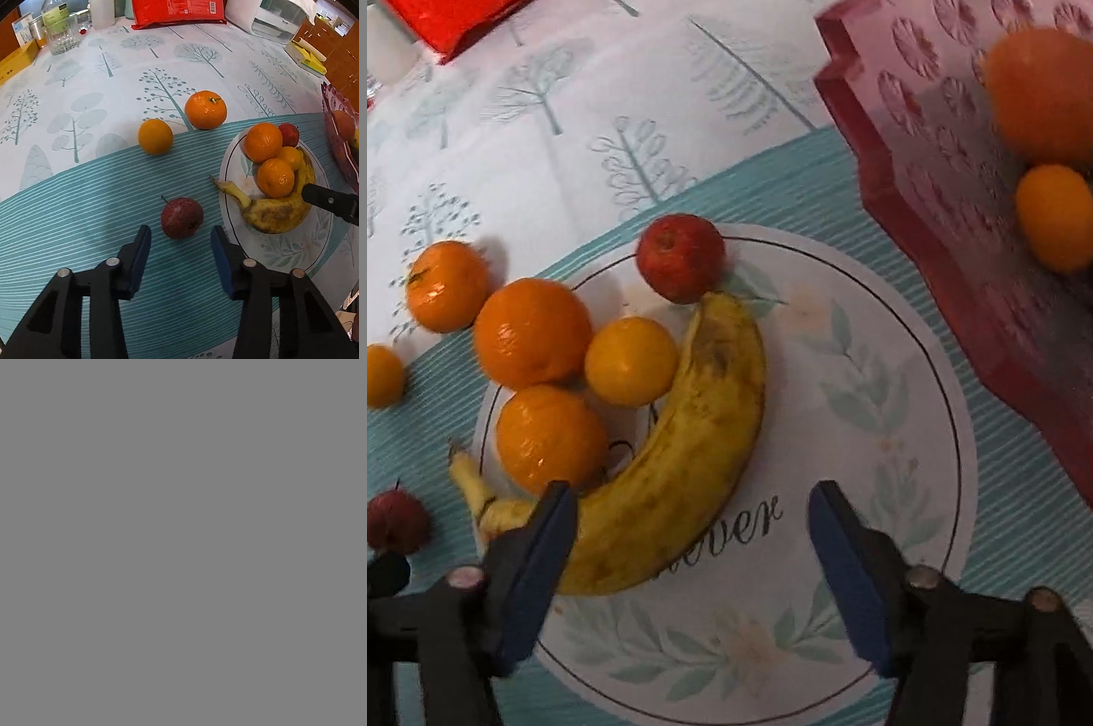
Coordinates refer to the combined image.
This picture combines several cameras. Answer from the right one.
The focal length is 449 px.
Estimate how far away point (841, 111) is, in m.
0.101
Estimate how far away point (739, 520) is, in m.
0.149
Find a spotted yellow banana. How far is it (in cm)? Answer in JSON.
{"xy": [692, 453], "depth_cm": 13.0}
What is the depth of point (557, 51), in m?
0.258
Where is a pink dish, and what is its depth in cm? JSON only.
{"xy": [912, 108], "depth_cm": 12.7}
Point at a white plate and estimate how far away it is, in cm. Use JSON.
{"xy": [912, 378], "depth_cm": 14.5}
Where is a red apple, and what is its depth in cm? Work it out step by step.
Position in the image: (681, 257)
Endpoints: (651, 289), (713, 226)
Size in the image = sqrt((713 - 651)^2 + (289 - 226)^2) = 88 px
Real size: about 3.2 cm
Depth = focal length * real size / size in the image = 449 * 3.2 / 88 = 16.3 cm
